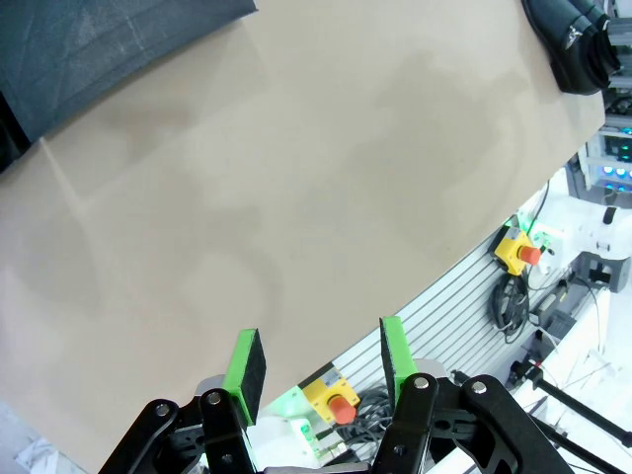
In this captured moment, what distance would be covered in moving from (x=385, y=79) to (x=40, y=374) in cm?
52.2

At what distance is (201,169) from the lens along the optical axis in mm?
327

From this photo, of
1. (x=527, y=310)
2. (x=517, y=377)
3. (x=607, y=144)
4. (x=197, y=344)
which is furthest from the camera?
(x=607, y=144)

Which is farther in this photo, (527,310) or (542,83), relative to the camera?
(527,310)

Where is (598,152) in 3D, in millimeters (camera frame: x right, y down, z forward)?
(2131, -691, 2066)

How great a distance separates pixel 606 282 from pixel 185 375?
10.201 ft

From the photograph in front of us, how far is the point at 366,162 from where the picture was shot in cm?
39.6

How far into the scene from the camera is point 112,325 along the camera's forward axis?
12.79 inches

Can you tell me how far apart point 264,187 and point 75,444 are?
408mm

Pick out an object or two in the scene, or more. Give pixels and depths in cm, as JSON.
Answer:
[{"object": "yellow button boxes", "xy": [513, 249], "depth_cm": 67.4}]

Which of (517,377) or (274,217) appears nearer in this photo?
(274,217)

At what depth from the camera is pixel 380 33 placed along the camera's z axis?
1.184 feet

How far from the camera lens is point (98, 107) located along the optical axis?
270mm

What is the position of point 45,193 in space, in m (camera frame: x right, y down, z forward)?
(-0.258, -0.048, 0.268)

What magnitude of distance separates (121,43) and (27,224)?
0.640 ft

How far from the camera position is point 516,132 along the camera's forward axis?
48.8 cm

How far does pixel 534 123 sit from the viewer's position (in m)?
0.503

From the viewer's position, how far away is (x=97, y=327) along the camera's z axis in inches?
12.54
